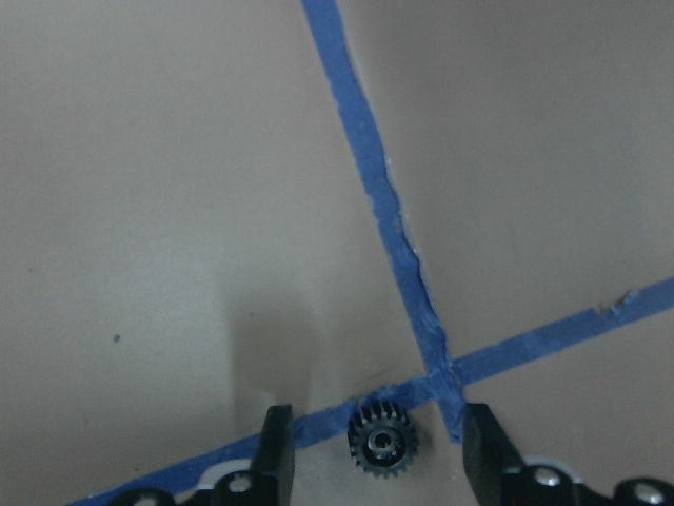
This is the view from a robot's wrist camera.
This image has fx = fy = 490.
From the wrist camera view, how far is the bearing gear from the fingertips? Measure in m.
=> approx 0.006 m
